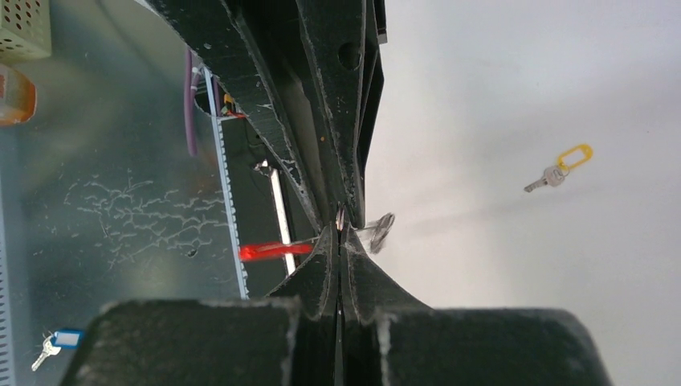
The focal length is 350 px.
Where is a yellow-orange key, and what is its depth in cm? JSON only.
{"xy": [587, 152], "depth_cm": 45.5}
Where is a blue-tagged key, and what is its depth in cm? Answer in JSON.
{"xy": [67, 338], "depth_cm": 46.9}
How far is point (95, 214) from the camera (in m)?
0.49
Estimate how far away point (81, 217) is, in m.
0.49
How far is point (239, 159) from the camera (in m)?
0.48
